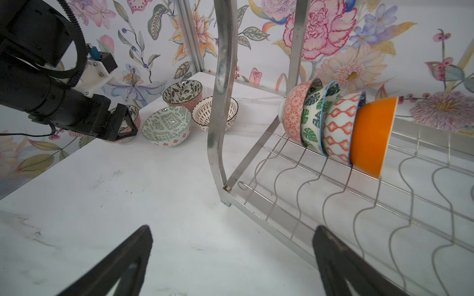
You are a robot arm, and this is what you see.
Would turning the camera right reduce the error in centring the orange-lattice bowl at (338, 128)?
yes

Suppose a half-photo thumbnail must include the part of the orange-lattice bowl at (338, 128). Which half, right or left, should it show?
right

